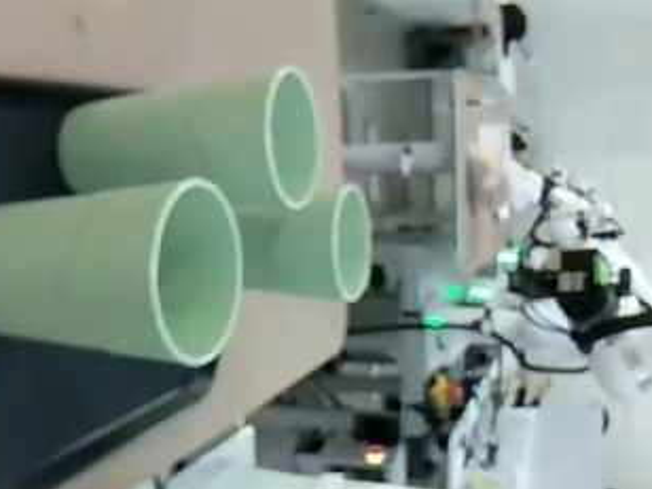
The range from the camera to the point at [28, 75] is 18 inches.
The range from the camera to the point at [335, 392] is 120 inches.
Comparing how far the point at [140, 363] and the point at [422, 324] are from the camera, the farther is the point at [422, 324].
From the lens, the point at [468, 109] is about 87 inches away.
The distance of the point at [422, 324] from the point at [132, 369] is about 78 inches.
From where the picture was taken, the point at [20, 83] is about 17 inches away.
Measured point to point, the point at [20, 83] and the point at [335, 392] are 107 inches apart.
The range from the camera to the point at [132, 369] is 23 inches.
